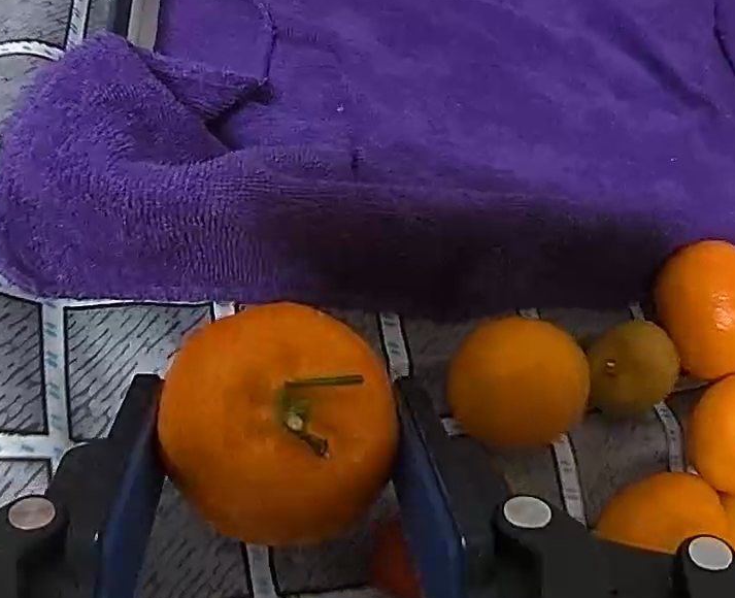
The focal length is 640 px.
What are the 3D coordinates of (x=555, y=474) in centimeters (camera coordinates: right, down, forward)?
(5.0, 4.7, 16.0)

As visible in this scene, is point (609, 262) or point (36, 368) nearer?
point (36, 368)

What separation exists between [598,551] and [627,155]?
0.184 meters

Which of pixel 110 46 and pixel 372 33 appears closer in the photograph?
pixel 110 46

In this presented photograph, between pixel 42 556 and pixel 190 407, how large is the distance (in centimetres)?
3.4

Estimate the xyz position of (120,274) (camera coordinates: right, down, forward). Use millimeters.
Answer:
(-55, -5, 134)

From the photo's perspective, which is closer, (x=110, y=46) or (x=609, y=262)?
(x=110, y=46)

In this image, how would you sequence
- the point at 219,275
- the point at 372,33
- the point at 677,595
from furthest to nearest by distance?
the point at 372,33
the point at 219,275
the point at 677,595

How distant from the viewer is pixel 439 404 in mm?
158

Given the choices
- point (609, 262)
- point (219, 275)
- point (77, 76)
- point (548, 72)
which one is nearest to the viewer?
point (77, 76)

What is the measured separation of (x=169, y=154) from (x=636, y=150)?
0.177 metres

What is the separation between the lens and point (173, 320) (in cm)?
14.5

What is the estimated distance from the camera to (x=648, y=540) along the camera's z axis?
136 mm

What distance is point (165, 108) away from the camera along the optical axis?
5.16 inches

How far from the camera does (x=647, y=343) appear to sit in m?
0.160

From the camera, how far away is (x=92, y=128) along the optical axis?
117 mm

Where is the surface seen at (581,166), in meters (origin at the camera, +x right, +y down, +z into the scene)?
(0.075, -0.044, 0.209)

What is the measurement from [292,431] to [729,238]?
0.154 metres

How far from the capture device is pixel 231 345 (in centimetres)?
9.9

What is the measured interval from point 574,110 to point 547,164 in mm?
36

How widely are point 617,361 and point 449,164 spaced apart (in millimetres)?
76

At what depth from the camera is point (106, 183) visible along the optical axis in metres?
0.116

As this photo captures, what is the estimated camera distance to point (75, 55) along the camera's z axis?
4.81 inches
